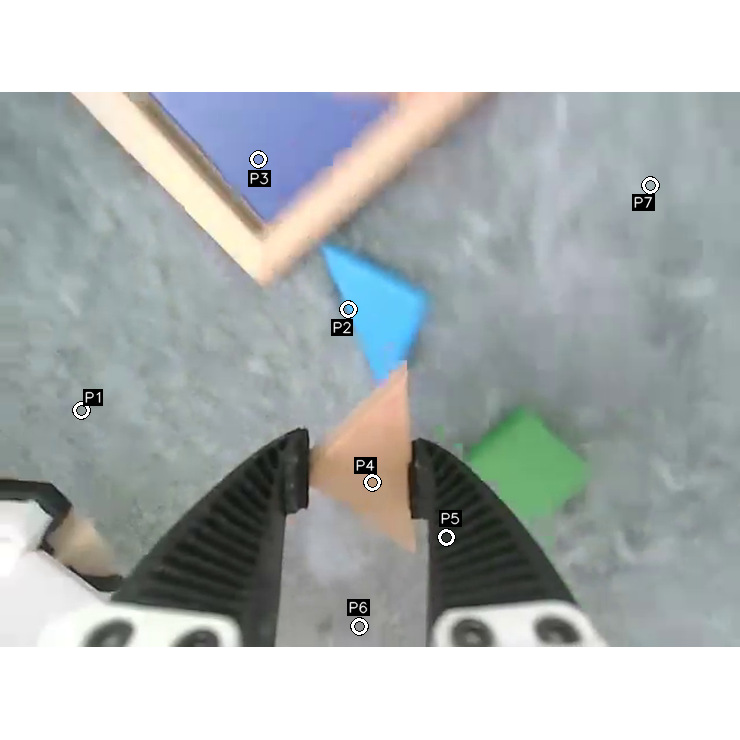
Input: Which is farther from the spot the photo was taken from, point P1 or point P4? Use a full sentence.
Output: Between point P1 and point P4, the object deeper in the scene is point P1.
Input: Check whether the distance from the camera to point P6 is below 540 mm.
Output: yep
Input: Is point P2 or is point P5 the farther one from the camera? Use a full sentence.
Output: Of point P2 and point P5, the more remote from the camera is point P2.
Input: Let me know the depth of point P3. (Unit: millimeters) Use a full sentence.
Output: From the viewpoint of this photo, point P3 is 139 mm away.
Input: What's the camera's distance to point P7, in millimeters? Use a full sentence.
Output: The scene depth at point P7 is 146 mm.
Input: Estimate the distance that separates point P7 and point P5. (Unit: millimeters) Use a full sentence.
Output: Going straight from point P7 to point P5 covers 116 mm.
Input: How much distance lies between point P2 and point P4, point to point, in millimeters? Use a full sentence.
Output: The segment joining point P2 and point P4 has a length of 54 mm.
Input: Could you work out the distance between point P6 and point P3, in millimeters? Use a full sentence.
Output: A straight line from point P6 to point P3 would be 191 mm long.
